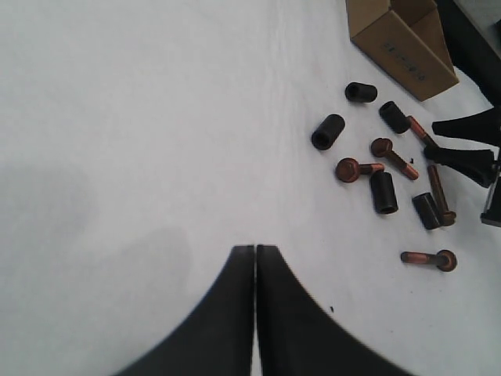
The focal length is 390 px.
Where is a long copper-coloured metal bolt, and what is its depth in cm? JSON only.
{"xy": [448, 215], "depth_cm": 39.3}
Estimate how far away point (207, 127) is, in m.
0.239
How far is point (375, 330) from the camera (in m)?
0.272
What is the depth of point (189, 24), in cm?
26.4
